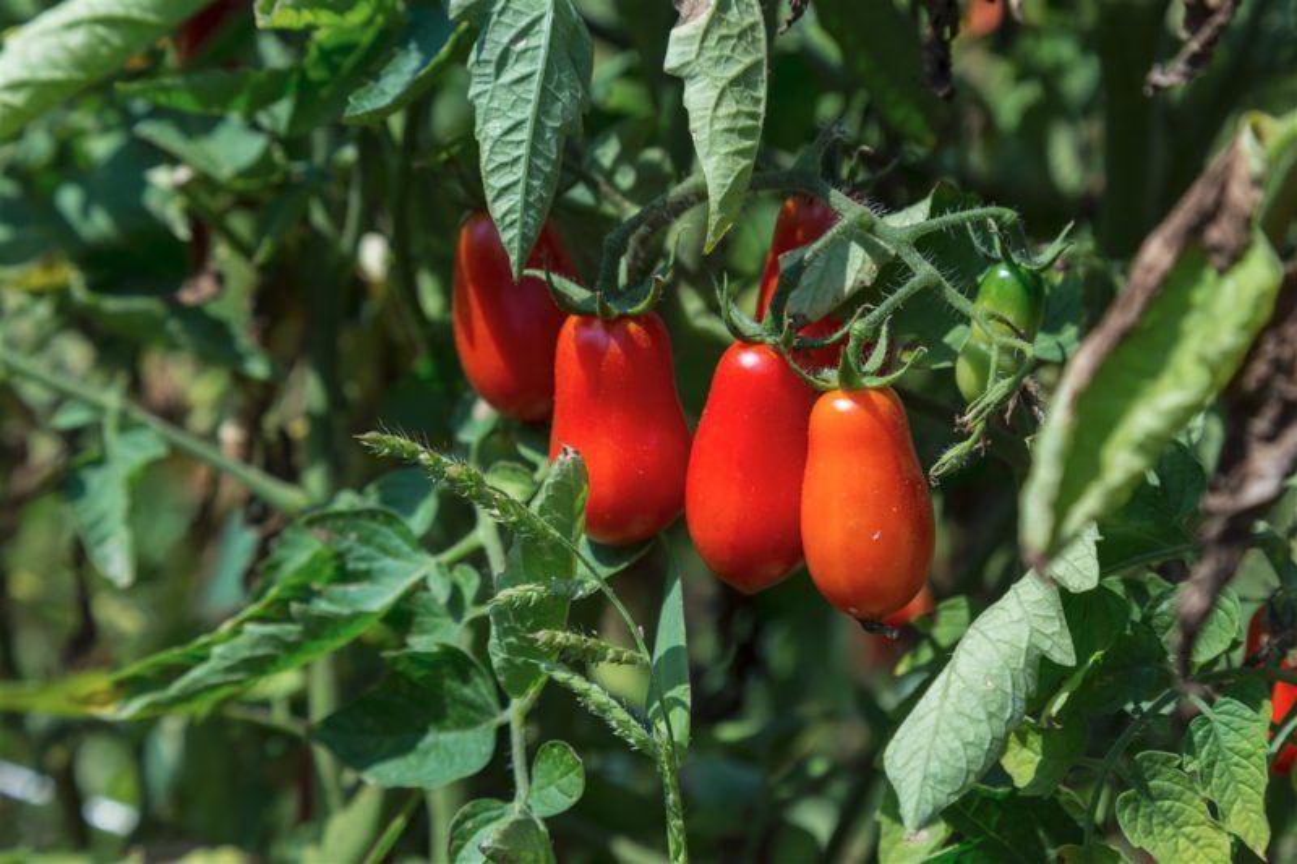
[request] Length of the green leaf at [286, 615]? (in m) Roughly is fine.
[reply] approx. 0.12m
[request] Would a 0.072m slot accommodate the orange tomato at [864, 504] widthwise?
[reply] yes
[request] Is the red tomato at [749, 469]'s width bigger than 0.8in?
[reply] yes
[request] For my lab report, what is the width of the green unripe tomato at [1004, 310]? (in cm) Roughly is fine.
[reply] approx. 2cm
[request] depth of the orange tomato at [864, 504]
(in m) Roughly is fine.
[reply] approx. 0.72m
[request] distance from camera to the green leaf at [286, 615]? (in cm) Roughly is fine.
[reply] approx. 84cm
